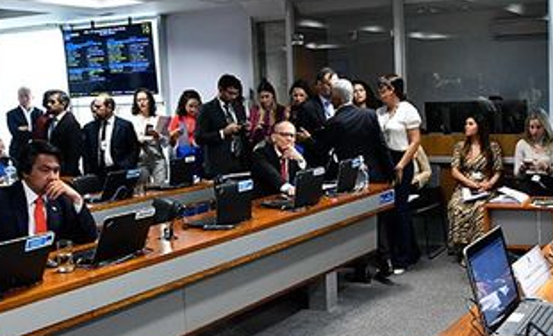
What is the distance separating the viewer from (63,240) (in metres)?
3.68

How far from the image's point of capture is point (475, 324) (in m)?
2.03

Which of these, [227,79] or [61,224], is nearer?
[61,224]

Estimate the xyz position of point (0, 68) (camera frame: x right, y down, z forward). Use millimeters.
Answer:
(-4113, -1479, 11513)

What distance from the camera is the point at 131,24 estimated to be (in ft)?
32.2

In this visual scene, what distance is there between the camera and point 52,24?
10.5 metres

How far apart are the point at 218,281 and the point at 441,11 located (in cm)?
510

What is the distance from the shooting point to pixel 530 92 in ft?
24.5

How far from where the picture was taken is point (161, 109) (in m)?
9.93

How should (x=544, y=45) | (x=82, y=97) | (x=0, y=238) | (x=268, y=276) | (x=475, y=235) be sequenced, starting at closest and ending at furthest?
(x=0, y=238), (x=268, y=276), (x=475, y=235), (x=544, y=45), (x=82, y=97)

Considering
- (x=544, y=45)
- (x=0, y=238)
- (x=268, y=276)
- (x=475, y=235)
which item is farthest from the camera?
(x=544, y=45)

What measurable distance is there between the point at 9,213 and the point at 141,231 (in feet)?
2.12

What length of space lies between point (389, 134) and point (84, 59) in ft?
18.0

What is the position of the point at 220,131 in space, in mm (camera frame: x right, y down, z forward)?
(-480, -314, 6497)

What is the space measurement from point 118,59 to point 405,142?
16.8 feet

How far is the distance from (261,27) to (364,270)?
14.8ft

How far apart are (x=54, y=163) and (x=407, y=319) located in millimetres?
2309

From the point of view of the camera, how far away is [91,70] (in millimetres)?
10219

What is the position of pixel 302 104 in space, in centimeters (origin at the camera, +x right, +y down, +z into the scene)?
(23, -56, 660)

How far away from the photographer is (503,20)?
757 cm

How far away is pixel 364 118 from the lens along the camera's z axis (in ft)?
17.7

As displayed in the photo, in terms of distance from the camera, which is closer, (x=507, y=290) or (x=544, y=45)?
(x=507, y=290)

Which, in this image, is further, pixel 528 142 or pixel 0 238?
pixel 528 142
